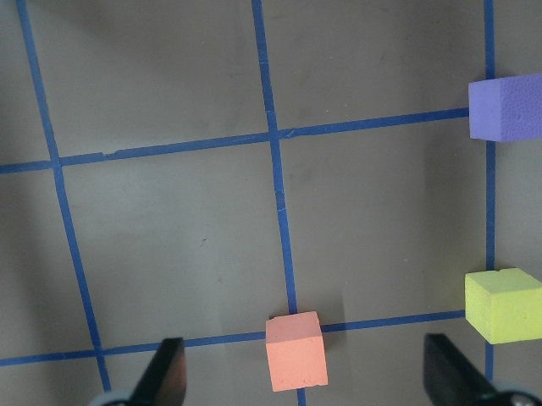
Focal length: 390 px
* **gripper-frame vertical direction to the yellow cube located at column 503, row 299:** down
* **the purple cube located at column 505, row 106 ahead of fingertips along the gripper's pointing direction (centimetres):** 22.1
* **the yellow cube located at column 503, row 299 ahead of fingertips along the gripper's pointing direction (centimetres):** 24.4
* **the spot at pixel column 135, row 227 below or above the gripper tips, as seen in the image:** above
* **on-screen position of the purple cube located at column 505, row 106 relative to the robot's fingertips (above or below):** above
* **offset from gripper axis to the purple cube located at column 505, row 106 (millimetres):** right: 204, up: 124
